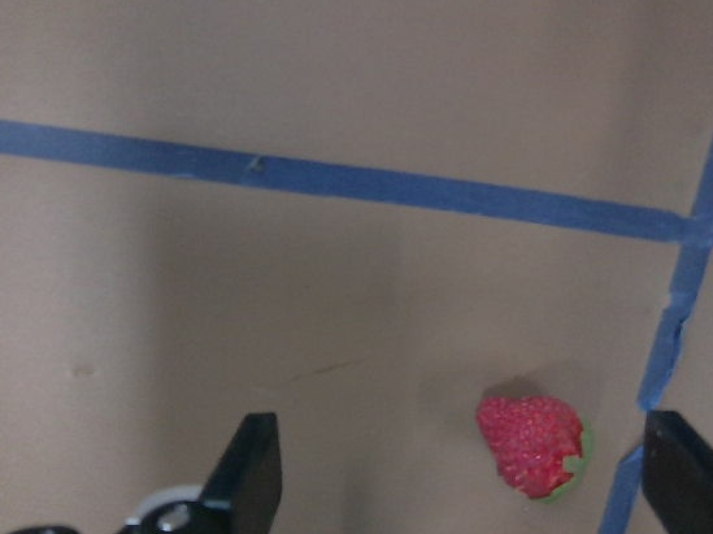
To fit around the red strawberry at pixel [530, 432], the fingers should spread 1.1in.
